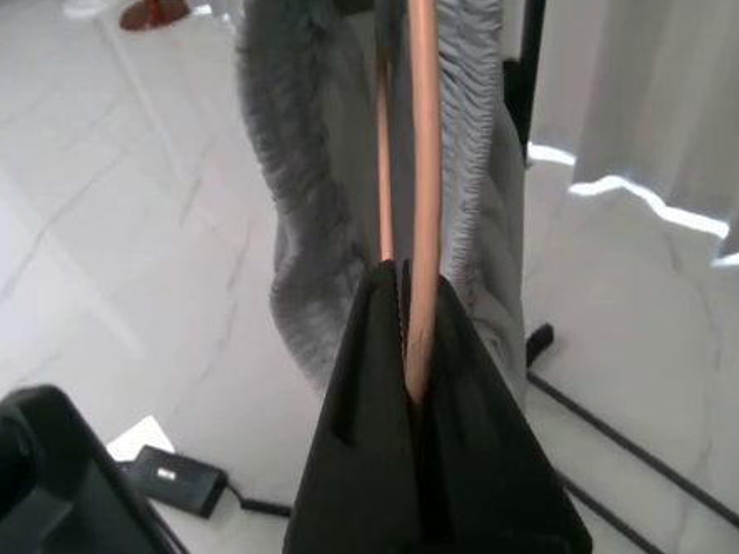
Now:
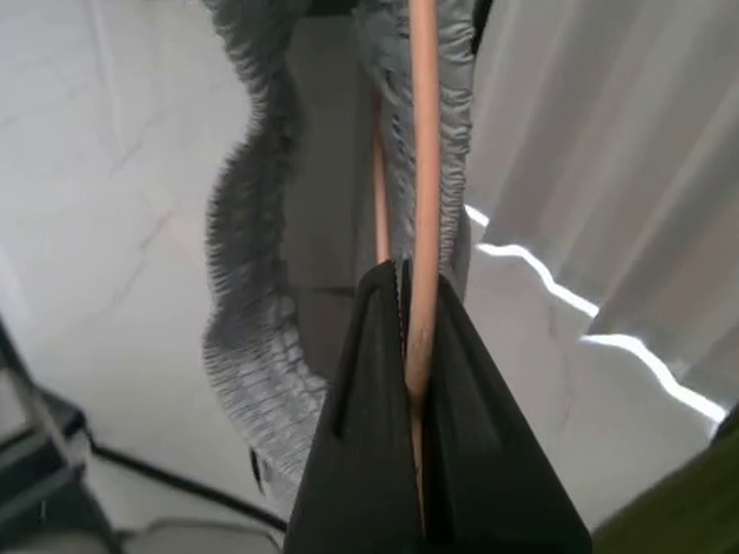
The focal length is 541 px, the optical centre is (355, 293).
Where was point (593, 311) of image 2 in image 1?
[721, 229]
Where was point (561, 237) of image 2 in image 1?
[664, 160]
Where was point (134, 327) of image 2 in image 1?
[246, 370]
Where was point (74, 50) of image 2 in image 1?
[114, 104]
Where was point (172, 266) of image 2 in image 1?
[264, 297]
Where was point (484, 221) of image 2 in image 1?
[570, 160]
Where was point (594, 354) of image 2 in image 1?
[734, 277]
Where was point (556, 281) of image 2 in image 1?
[668, 204]
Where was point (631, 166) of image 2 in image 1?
[736, 58]
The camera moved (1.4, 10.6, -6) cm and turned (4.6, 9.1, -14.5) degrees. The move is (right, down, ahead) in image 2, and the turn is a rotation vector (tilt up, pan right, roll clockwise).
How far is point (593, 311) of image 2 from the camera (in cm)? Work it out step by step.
Same point in image 1: (721, 229)
Lens distortion: small
With the camera's turn undone = (721, 229) rotated by (-4.6, -9.1, 14.5) degrees = (606, 351)
Shift in y = 351 − 311 = 40 px
Pixels from centre = 351 − 293 = 58 px
Depth = (focal length × move down − pixels from centre × move ahead) / shift = (541 × 10.6 − 58 × (-6)) / 40 = (5734.6 − (-348)) / 40 = 6082.6 / 40 = 152.1 cm
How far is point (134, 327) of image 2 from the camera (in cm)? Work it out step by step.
Same point in image 1: (246, 370)
Lens distortion: small
With the camera's turn undone = (246, 370) rotated by (-4.6, -9.1, 14.5) degrees = (129, 376)
Shift in y = 376 − 327 = 49 px
Pixels from centre = 376 − 293 = 83 px
Depth = (focal length × move down − pixels from centre × move ahead) / shift = (541 × 10.6 − 83 × (-6)) / 49 = (5734.6 − (-498)) / 49 = 6232.6 / 49 = 127.2 cm
